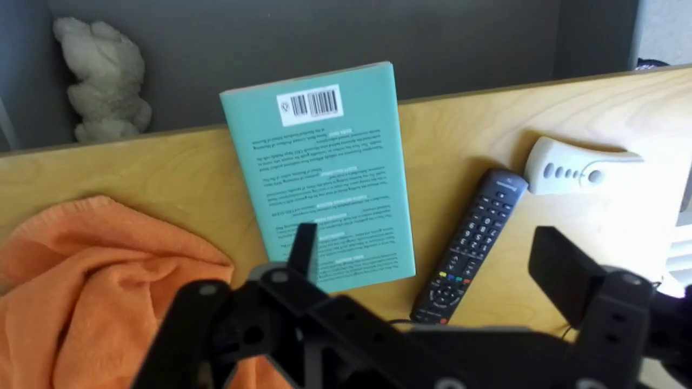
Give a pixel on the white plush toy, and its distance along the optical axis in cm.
x=108, y=81, 51.1 cm
